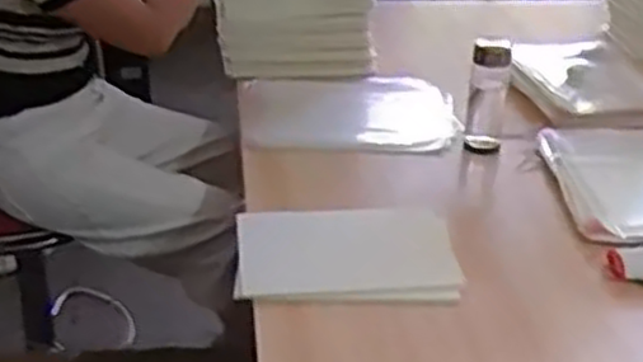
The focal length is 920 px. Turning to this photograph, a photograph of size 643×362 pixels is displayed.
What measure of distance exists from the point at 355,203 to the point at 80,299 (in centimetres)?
65.8

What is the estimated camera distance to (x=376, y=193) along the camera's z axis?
141.9 centimetres

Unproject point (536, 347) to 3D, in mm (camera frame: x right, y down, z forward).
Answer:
(263, 203, 1111)

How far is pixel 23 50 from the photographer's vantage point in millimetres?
1462

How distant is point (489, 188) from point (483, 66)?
0.206 metres

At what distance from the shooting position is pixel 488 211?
53.66 inches

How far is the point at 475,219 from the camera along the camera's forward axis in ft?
4.421

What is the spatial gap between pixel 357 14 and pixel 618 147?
1.717 feet

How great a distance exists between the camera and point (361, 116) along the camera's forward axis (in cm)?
155.9

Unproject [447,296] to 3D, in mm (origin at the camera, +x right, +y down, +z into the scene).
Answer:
(163, 149, 1180)

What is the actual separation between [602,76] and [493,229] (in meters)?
0.555

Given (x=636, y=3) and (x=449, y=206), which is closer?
(x=449, y=206)

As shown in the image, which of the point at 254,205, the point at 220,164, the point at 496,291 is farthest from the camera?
the point at 220,164

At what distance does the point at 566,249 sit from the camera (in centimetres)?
126.1

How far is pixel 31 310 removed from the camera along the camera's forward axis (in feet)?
5.146

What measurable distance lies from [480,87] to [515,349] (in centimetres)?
52.2

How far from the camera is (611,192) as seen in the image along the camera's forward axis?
1.421 meters

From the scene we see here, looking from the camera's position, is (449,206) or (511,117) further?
(511,117)

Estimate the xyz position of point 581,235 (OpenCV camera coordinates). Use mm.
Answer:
(368, 77, 1286)

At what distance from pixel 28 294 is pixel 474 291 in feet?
2.557

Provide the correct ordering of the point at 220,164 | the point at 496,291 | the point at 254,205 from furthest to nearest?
the point at 220,164, the point at 254,205, the point at 496,291

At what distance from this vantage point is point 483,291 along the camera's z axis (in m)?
1.193

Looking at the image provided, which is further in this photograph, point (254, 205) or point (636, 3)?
point (636, 3)
